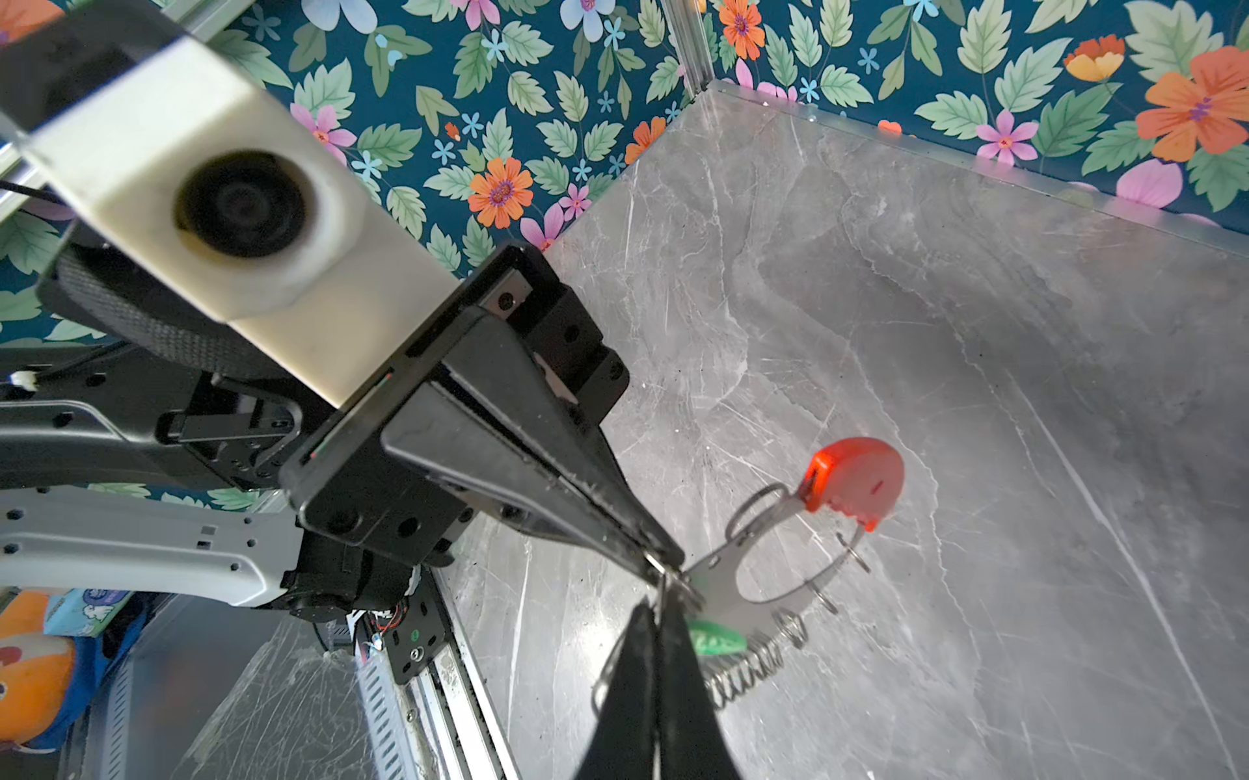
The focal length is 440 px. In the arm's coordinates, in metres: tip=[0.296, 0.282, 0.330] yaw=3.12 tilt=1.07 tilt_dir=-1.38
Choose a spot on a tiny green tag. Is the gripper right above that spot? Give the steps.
Tiny green tag: pixel (717, 640)
Spot straight below the gripper: (797, 657)
Offset right in the picture ≈ 0.009 m, ignoring height (the point only appears left of the landing spot because of the viewpoint)
Offset up in the picture ≈ -0.002 m
Picture right, in the arm's axes = (cos(yaw), sin(yaw)) = (cos(3.12), sin(3.12)) = (-1.000, 0.022)
Picture up, in the arm's axes = (-sin(yaw), cos(yaw)) = (-0.022, -1.000)
Move = offset right · picture right + offset up · picture up = 0.009 · (-1.000, 0.022) + (-0.002) · (-0.022, -1.000) = (-0.009, 0.002) m
Goal = tip + move = (0.296, 0.282) + (-0.009, 0.002) = (0.287, 0.284) m
Distance to move = √((-0.009)² + 0.002²) = 0.009 m
Lined up (within 0.02 m)? 0.009 < 0.02, so yes
